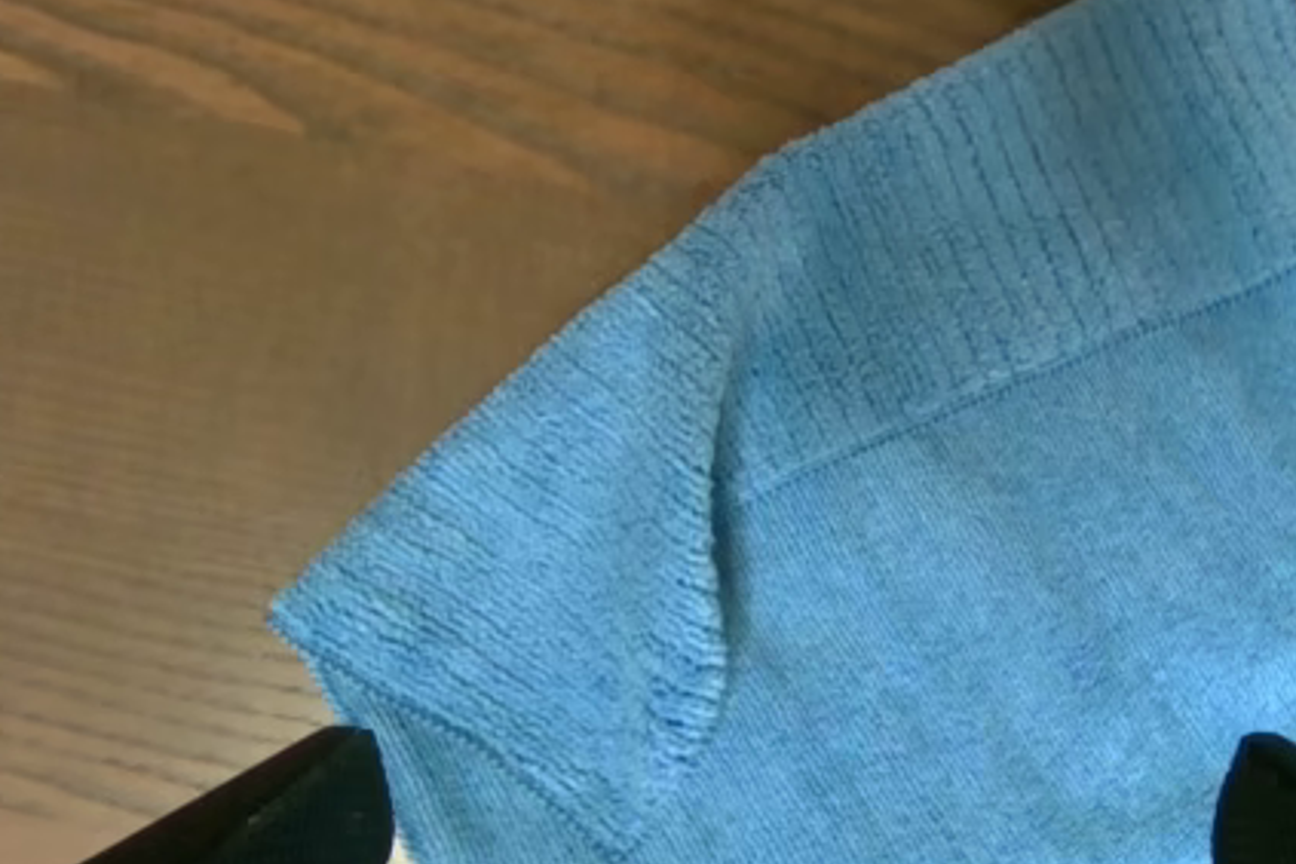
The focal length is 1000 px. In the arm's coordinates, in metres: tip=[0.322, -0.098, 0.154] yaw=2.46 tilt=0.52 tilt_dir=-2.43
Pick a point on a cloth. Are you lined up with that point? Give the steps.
Cloth: pixel (819, 623)
Where the gripper would land: (728, 595)
Offset right in the image: about 0.023 m
Offset up in the image: about -0.007 m
Image right, in the arm's axes = (cos(yaw), sin(yaw)) = (cos(2.46), sin(2.46)) = (-0.777, 0.630)
Image up, in the arm's axes = (-sin(yaw), cos(yaw)) = (-0.630, -0.777)
Move = offset right * image right + offset up * image up = 0.023 * (-0.777, 0.630) + (-0.007) * (-0.630, -0.777) = (-0.013, 0.020) m
Target = tip + move = (0.322, -0.098) + (-0.013, 0.020) = (0.309, -0.078) m
Distance to move = sqrt((-0.013)^2 + 0.020^2) = 0.024 m
Lined up (within 0.02 m)? 0.024 >= 0.02, so no
